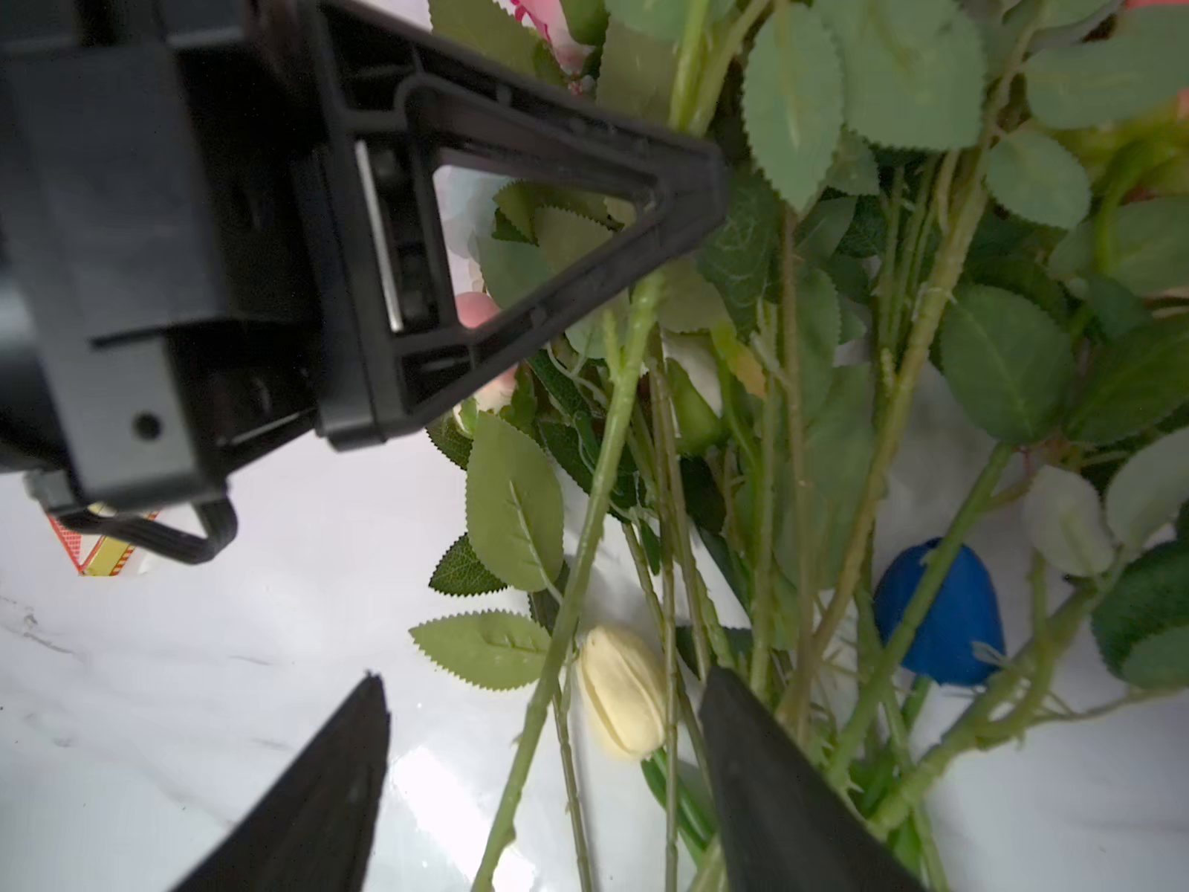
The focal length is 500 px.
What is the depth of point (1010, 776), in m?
0.16
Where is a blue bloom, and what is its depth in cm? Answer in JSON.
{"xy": [941, 618], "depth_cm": 15.4}
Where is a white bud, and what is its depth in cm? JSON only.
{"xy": [621, 710], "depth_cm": 17.6}
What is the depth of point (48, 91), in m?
0.05
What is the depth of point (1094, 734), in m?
0.16
